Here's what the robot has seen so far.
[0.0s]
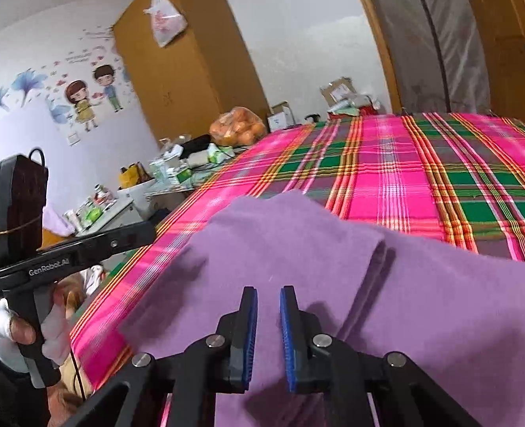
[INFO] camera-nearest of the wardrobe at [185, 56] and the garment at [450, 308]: garment
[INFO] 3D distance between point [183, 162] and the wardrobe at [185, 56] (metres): 0.75
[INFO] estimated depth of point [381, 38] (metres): 1.11
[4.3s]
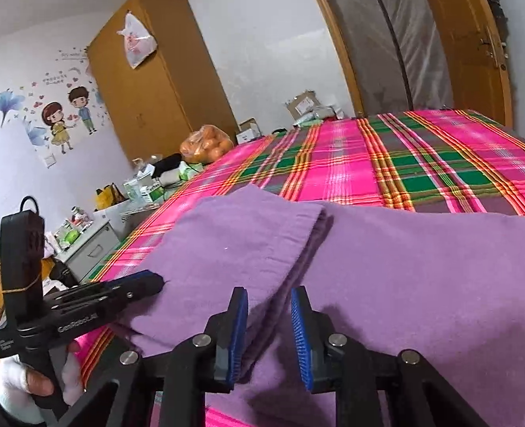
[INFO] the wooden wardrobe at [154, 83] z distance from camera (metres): 1.35
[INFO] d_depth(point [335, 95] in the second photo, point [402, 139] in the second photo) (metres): 1.16
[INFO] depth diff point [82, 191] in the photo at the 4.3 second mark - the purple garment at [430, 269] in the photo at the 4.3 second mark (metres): 1.35
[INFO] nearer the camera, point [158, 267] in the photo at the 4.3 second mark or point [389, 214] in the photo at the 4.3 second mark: point [389, 214] in the photo at the 4.3 second mark
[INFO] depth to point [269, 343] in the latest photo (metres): 0.13
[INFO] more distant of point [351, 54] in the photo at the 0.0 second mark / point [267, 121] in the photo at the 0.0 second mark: point [267, 121] in the photo at the 0.0 second mark
